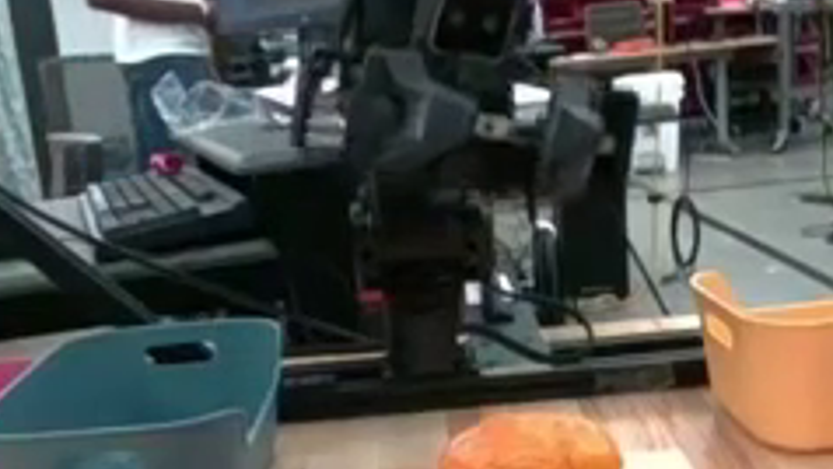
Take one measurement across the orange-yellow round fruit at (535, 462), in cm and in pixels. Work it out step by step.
Actual span ≈ 8.6 cm
Edge pixels: (442, 462), (621, 462)
Span in the image = 621 - 442 = 179 px
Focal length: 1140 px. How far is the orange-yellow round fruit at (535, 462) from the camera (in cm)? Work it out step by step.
Depth = focal length · actual span / span in the image = 1140 · 8.6 / 179 = 54.8 cm
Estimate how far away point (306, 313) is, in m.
1.096
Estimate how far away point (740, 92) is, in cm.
523.9
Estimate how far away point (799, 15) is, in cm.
503.6
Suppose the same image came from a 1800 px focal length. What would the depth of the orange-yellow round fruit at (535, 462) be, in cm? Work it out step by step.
Depth = focal length · actual span / span in the image = 1800 · 8.6 / 179 = 86.5 cm
